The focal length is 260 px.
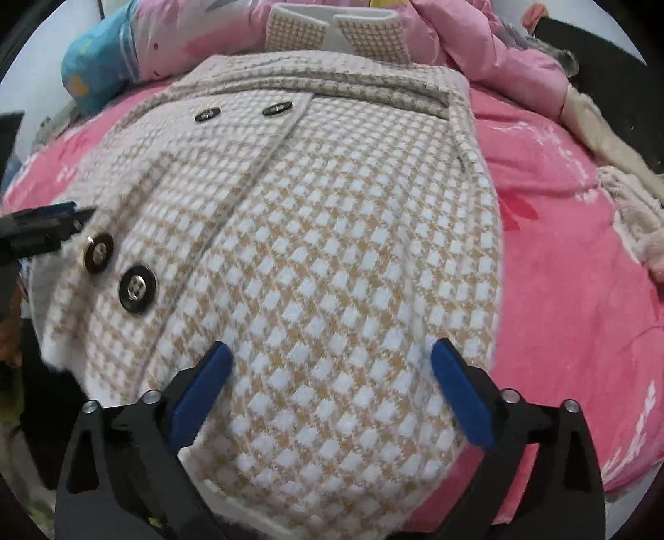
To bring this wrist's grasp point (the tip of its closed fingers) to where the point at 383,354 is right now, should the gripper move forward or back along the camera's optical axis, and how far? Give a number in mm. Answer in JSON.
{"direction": "back", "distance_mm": 25}

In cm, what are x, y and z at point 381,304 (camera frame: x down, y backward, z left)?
(1.3, -11.3, -2.3)

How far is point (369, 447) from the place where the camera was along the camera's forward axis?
89 millimetres

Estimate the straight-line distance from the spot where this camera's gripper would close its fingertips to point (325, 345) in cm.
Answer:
2.3

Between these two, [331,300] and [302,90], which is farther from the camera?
[302,90]

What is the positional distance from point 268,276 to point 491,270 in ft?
0.382

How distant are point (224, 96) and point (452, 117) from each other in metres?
0.249

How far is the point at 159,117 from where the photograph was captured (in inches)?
8.98

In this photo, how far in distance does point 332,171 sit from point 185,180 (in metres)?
0.103

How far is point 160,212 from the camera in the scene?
0.136 metres

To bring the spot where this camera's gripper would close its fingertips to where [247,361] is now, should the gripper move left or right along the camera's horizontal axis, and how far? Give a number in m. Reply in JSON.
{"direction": "left", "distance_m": 0.038}

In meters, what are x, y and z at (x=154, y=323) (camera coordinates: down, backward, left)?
(0.025, -0.111, 0.093)

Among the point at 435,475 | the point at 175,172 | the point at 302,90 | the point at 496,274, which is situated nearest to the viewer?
the point at 435,475

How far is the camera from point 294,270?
12.2 cm

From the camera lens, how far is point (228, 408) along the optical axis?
97mm

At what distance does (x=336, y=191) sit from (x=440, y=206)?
0.066 m

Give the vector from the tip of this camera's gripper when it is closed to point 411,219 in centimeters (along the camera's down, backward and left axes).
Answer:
(-6.8, -0.9, -4.5)

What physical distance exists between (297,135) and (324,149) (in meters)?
0.031

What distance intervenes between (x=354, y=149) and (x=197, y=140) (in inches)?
5.26

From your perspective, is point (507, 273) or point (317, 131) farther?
point (317, 131)

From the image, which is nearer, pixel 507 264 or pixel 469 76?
pixel 507 264

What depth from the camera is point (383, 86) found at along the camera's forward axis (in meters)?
0.206

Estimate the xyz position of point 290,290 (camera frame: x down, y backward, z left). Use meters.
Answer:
(0.007, -0.118, 0.018)

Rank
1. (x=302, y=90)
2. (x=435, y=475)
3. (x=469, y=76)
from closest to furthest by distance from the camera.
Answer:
(x=435, y=475) → (x=302, y=90) → (x=469, y=76)

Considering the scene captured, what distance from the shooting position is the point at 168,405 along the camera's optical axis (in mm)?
64

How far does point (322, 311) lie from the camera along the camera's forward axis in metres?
0.114

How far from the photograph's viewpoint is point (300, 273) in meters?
0.122
